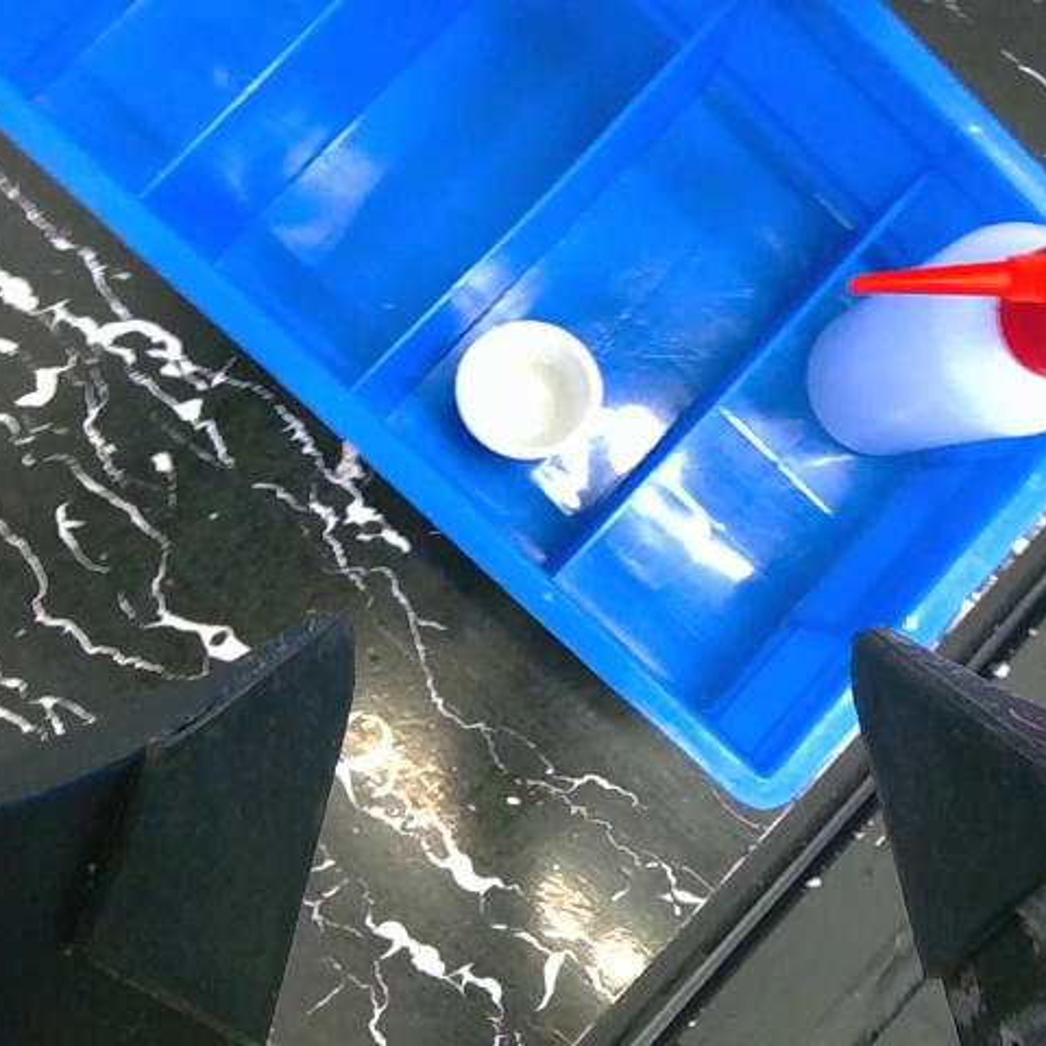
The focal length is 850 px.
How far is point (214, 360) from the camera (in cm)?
30.4
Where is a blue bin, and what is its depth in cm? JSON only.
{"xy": [369, 184], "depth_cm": 31.0}
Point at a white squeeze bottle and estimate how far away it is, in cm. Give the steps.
Pixel: (990, 343)
Endpoints: (992, 225), (1021, 434)
Size in pixels = sqrt((1021 - 992)^2 + (434 - 225)^2) = 211 px
Actual size: about 5.8 cm
Distance from the camera = focal length * actual size / size in pixels = 850 * 5.8 / 211 = 23.4 cm
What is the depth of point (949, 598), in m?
0.25
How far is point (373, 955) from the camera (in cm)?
30.7
